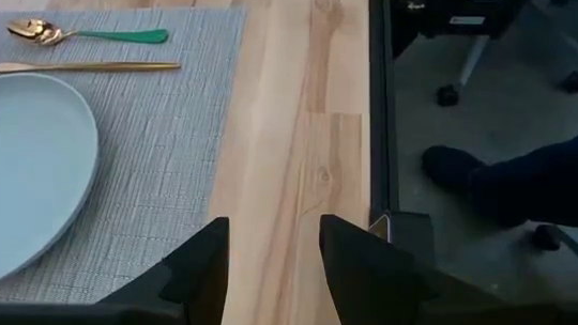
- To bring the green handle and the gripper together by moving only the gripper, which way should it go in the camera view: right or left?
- Left.
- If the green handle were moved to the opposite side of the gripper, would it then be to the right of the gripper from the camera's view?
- Yes.
